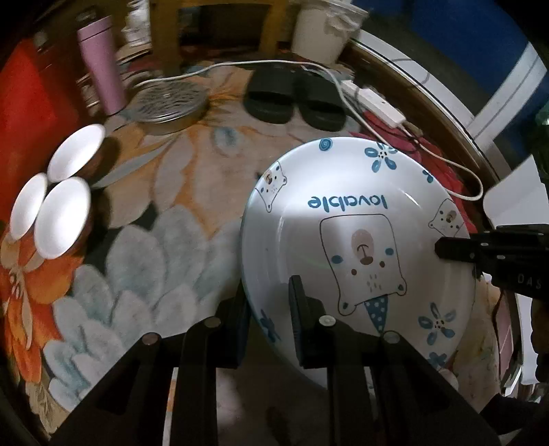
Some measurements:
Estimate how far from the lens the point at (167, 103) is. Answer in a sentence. As far as I can tell, the point at (167, 103) is 27.3 centimetres from the camera.
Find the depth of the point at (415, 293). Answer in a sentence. In this image, the depth of the point at (415, 293) is roughly 13.1 centimetres.
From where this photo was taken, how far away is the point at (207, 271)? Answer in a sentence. Seen from the camera, the point at (207, 271) lies at a depth of 22.1 centimetres.
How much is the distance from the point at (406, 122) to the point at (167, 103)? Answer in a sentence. The point at (167, 103) lies at a distance from the point at (406, 122) of about 61.3 centimetres.
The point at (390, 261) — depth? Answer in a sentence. The range from the camera to the point at (390, 261) is 14.3 centimetres.
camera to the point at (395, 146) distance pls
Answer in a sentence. The range from the camera to the point at (395, 146) is 39.4 centimetres.
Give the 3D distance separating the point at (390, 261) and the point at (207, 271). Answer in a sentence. As the crow flies, the point at (390, 261) to the point at (207, 271) is 18.2 centimetres.
